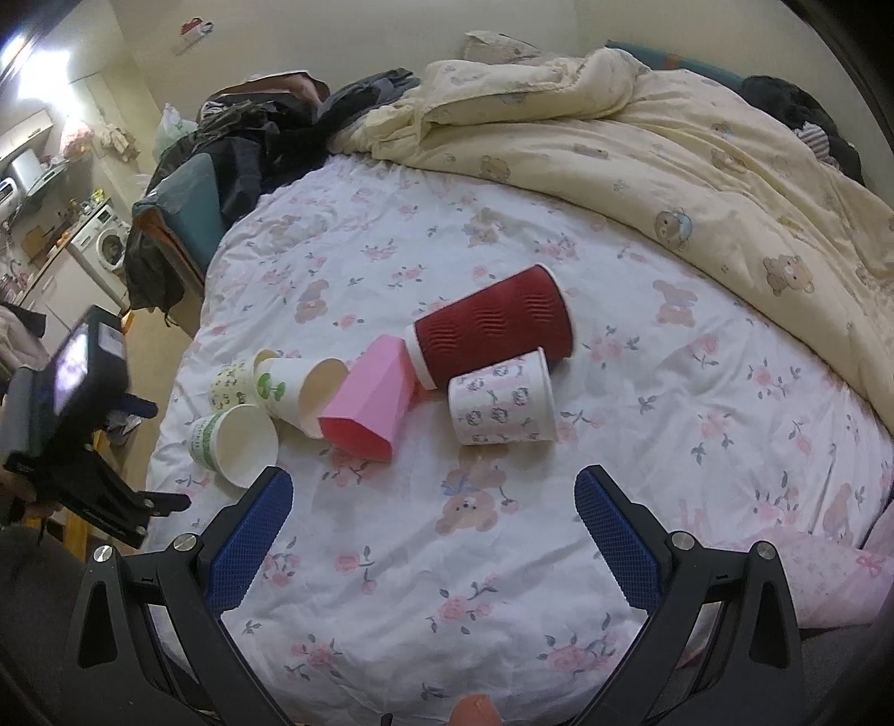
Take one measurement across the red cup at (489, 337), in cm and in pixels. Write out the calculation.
Actual span ≈ 12.8 cm
Opposite edges: (415, 370), (566, 305)
Span in pixels = √((566 − 415)² + (370 − 305)²) = 164 px
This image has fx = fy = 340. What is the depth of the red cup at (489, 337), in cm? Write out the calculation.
Distance from the camera = focal length × actual span ÷ span in pixels = 340 × 12.8 ÷ 164 = 26.5 cm
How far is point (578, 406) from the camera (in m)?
0.26
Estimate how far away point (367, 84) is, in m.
0.78
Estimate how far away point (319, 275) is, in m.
0.44
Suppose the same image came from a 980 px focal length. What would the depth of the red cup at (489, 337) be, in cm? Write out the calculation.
Distance from the camera = focal length × actual span ÷ span in pixels = 980 × 12.8 ÷ 164 = 76.5 cm
